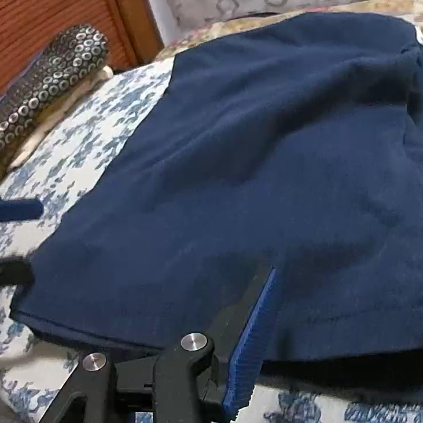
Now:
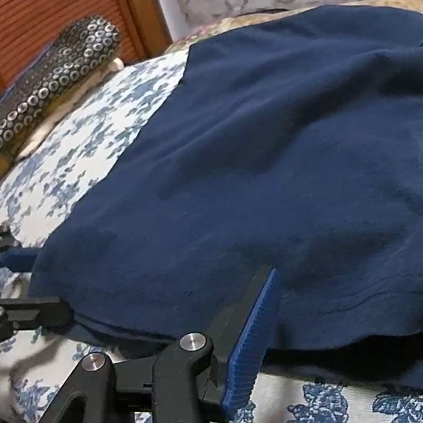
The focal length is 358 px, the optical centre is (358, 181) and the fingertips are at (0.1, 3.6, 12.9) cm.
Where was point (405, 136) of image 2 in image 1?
[379, 146]
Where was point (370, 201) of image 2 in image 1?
[342, 214]
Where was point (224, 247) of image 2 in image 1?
[206, 259]
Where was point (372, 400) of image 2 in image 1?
[345, 408]
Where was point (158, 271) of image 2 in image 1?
[142, 282]
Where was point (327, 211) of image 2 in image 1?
[301, 223]
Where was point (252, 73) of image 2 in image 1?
[236, 82]
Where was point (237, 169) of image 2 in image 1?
[219, 179]
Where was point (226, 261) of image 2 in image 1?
[207, 273]
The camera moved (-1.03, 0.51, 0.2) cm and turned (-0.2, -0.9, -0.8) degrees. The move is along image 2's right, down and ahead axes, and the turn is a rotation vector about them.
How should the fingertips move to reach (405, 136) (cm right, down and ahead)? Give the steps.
Match in image 1: (379, 146)
Lens distortion: small
Without the rotation = (379, 146) rotated by (0.2, 0.9, 0.8) degrees = (385, 145)
Parallax in x = 385 − 405 = -20 px
Pixels from centre = 385 − 358 = 27 px
Depth = (focal length × move right − pixels from centre × move ahead) / parallax = (358 × (-1.03) − 27 × 0.2) / (-20) = (-368.74 − 5.4) / (-20) = -374.14 / (-20) = 18.7 cm
Right of the camera = (x − centre x) × depth / focal length = (405 − 358) × 18.7 / 358 = 2.5 cm
Down from the camera = (y − centre y) × depth / focal length = (136 − 181) × 18.7 / 358 = -2.4 cm
From the fingertips = (right, down, depth) − fingertips = (2.5, -2.4, 18.7) − (0.1, 3.6, 12.9) = (2.4, -6.0, 5.8) cm
Would the fingertips close on that exact spot? no
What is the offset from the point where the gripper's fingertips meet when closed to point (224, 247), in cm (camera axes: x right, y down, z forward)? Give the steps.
Match in image 1: (206, 259)
Lens distortion: too large to triangulate
Estimated depth ≈ 14.8 cm
Right of the camera ≈ -5.9 cm
Down from the camera ≈ 2.9 cm
From the fingertips = (right, down, depth) − fingertips = (-5.9, 2.9, 14.8) − (0.1, 3.6, 12.9) = (-6.0, -0.7, 1.9) cm
Would the fingertips close on that exact spot? no
